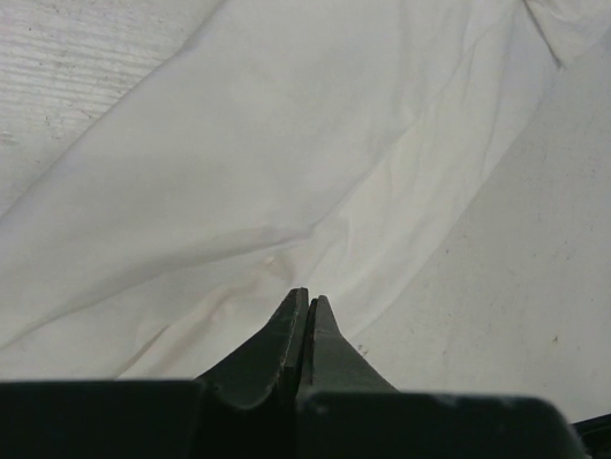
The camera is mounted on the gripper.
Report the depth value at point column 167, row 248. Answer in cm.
25.3 cm, roughly.

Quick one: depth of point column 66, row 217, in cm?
23.0 cm.

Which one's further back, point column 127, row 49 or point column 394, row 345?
Point column 394, row 345 is deeper.

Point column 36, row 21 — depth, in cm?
Close to 21.5 cm.

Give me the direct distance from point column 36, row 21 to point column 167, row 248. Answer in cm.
approx 12.2 cm

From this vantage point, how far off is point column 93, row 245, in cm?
Roughly 23.6 cm.

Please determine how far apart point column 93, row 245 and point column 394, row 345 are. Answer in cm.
About 22.5 cm.

